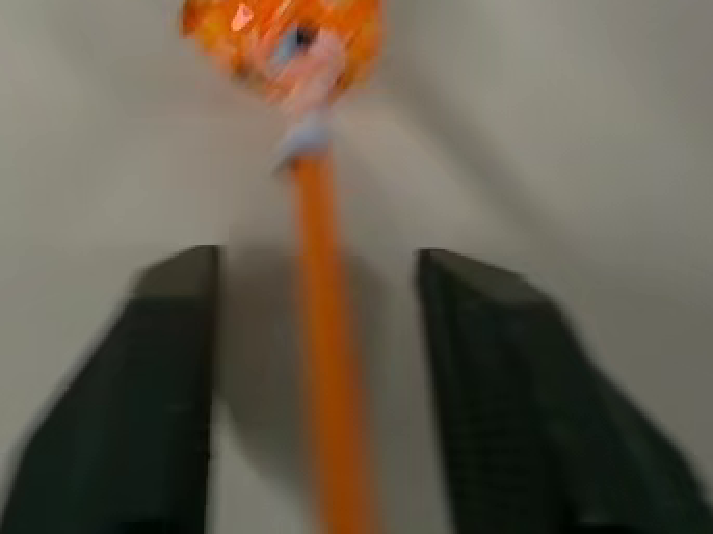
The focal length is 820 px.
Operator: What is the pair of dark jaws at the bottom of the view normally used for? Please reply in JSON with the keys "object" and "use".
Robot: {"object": "gripper jaws", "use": "grasping and holding objects"}
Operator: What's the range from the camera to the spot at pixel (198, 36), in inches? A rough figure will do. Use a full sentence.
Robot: Along the camera's viewing axis, the spot at pixel (198, 36) is 4 inches out.
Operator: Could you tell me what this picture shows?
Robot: A blurry close-up shows what looks like a wrapped lollipop with an orange stick on a pale surface, between the two dark jaws of a gripper.
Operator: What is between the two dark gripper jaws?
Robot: An orange stick is between the two jaws.
